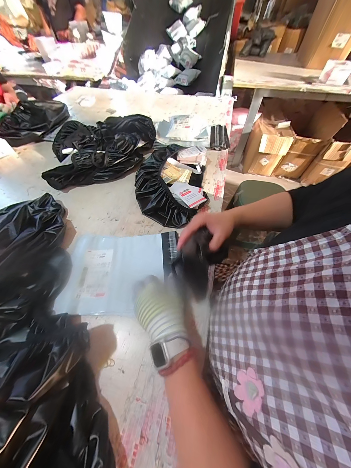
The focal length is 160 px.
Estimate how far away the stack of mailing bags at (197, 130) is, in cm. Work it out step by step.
Endpoints: (155, 127), (228, 135)
Real span ~ 34.8 cm
Span in pixels = sqrt((228 - 155)**2 + (135 - 127)**2) = 73 px
Depth = focal length * real span / span in pixels = 160 * 34.8 / 73 = 76.3 cm
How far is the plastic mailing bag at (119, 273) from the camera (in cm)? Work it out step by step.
Endpoints: (54, 309), (174, 233)
Real span ~ 37.8 cm
Span in pixels = sqrt((174 - 54)**2 + (309 - 233)**2) = 142 px
Depth = focal length * real span / span in pixels = 160 * 37.8 / 142 = 42.6 cm
